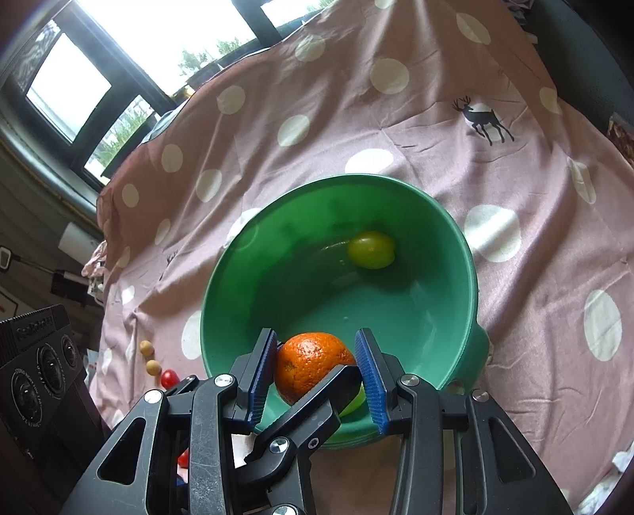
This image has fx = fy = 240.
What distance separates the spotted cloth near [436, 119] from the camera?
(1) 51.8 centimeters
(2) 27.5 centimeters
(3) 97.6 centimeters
(2) 27.5 centimeters
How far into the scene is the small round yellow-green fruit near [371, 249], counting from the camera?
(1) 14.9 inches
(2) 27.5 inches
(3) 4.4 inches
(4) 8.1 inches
(4) 8.1 inches
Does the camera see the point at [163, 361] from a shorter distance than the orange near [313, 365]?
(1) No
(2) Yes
(1) No
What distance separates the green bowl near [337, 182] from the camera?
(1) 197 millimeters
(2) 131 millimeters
(1) 197 millimeters
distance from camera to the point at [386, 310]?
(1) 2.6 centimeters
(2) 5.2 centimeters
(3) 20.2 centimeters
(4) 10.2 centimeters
(3) 20.2 centimeters
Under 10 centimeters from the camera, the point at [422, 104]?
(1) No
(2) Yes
(1) No
